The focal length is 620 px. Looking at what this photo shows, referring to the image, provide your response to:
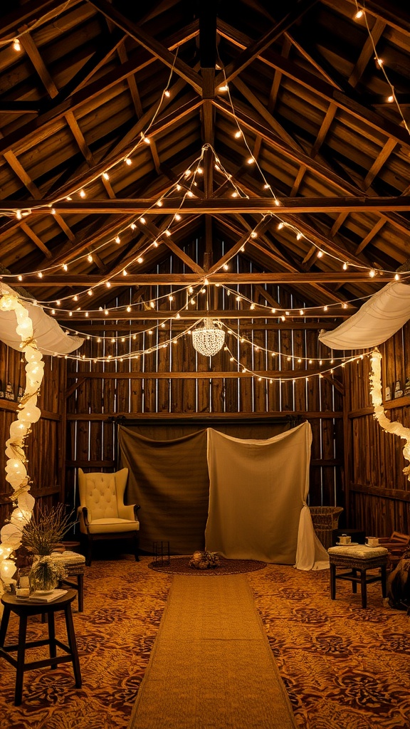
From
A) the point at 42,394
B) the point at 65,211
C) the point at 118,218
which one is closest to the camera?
the point at 65,211

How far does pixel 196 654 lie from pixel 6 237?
4.59m

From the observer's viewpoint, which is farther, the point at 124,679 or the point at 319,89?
the point at 319,89

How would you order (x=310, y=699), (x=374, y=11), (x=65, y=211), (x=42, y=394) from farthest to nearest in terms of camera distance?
(x=42, y=394), (x=65, y=211), (x=374, y=11), (x=310, y=699)

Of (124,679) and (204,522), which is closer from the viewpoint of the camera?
(124,679)

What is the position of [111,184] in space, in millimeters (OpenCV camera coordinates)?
(-1111, -2133, 7391)

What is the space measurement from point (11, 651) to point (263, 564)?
4867 millimetres

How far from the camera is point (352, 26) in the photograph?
16.6 ft

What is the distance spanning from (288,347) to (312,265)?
1.86 meters

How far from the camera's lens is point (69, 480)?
391 inches

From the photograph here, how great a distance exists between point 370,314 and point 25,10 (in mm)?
4339

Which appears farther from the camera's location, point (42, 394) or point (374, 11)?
point (42, 394)

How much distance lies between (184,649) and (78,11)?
5009mm

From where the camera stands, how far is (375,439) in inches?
338

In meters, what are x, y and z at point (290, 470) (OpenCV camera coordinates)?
(1.21, 1.50, 8.84)

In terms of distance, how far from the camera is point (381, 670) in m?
4.14

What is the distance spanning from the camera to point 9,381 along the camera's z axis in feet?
24.8

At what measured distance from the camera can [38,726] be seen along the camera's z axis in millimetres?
3332

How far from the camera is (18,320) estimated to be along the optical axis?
5.72 metres

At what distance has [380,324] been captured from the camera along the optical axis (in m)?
6.85

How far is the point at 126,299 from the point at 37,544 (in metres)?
6.62

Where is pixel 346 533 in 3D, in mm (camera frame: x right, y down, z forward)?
(1806, 2161, 7957)

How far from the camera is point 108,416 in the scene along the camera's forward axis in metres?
9.98
